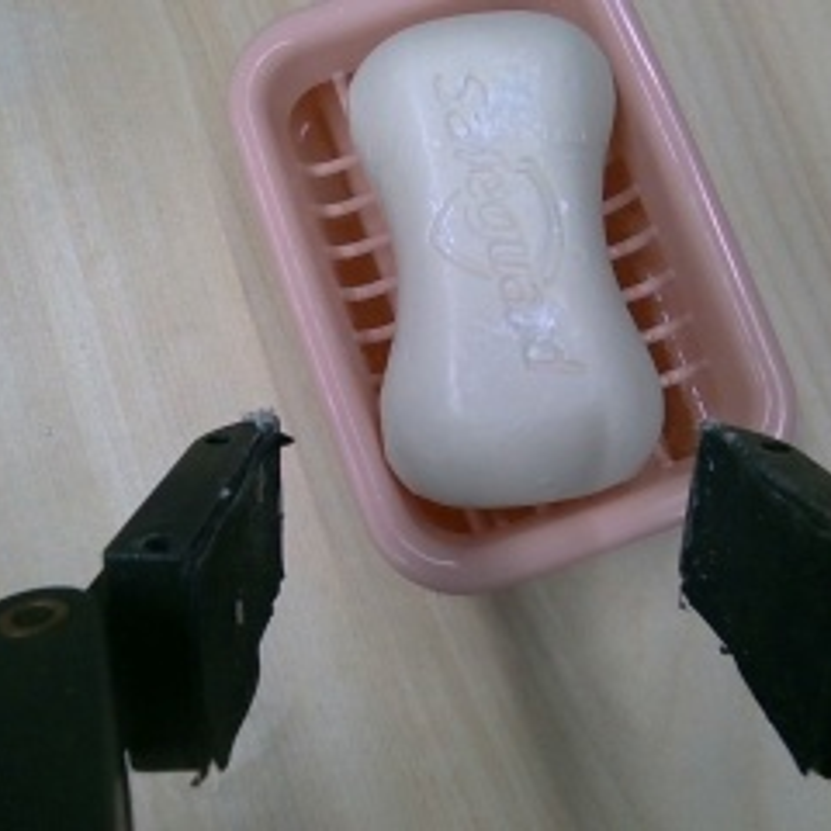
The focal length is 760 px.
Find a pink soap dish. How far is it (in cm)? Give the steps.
Position in the image: (458, 548)
Endpoints: (299, 335), (710, 189)
Span in pixels = √((710 − 299)² + (335 − 189)²) = 436 px
Real span ≈ 8.4 cm
Depth = focal length × real span ÷ span in pixels = 760 × 8.4 ÷ 436 = 14.6 cm
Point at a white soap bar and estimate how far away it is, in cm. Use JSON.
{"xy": [521, 389], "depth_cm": 12.6}
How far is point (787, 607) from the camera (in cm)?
7.7
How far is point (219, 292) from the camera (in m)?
0.179
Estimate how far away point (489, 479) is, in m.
0.131
